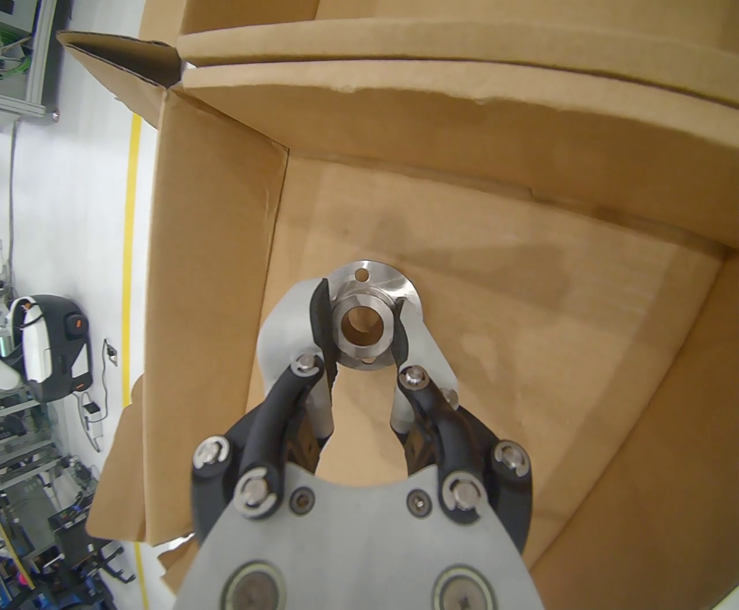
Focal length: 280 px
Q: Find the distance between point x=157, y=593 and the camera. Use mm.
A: 2142 millimetres
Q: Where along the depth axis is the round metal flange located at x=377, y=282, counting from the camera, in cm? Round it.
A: 13 centimetres
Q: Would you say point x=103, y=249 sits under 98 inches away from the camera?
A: yes
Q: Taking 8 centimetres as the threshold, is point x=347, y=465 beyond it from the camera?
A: yes
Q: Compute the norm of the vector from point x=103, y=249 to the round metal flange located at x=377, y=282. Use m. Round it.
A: 2.15 metres
